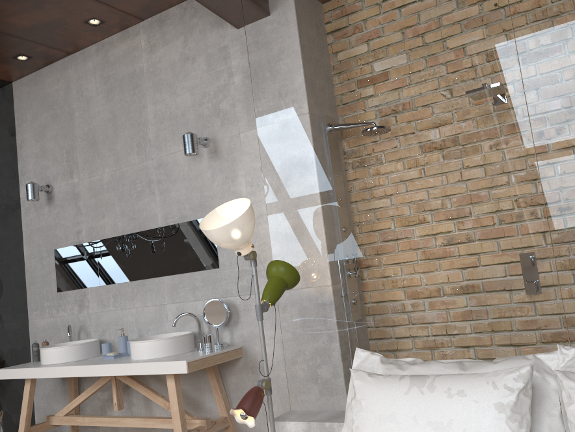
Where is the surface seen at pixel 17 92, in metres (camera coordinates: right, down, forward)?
(-2.56, -1.17, 5.53)

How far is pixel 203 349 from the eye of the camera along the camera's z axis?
3.82 metres

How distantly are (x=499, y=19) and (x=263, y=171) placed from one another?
4.64 feet

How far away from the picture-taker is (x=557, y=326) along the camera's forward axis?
237 cm

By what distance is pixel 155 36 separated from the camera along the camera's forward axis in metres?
4.56

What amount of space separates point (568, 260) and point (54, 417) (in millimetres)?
4054

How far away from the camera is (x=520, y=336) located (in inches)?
96.3

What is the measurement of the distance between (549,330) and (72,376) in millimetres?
3190

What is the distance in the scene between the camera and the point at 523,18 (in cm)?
246

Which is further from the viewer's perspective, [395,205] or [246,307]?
[246,307]

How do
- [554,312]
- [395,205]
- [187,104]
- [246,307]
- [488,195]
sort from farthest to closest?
[187,104] → [246,307] → [395,205] → [488,195] → [554,312]

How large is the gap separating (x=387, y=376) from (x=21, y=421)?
345 centimetres

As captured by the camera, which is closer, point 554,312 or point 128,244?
point 554,312

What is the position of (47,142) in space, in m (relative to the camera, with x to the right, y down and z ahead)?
(-2.17, -0.67, 5.26)

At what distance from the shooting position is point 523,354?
2438 millimetres

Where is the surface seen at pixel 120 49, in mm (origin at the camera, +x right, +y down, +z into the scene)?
(-1383, -1371, 4778)

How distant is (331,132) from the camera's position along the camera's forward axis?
2.97 metres

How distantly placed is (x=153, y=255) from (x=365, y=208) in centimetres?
221

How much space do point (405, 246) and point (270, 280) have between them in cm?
68

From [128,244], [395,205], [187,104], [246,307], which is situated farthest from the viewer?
[128,244]

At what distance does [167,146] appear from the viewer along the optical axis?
4.46 metres

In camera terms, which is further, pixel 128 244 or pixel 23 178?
pixel 23 178

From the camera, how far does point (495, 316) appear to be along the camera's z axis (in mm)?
2504
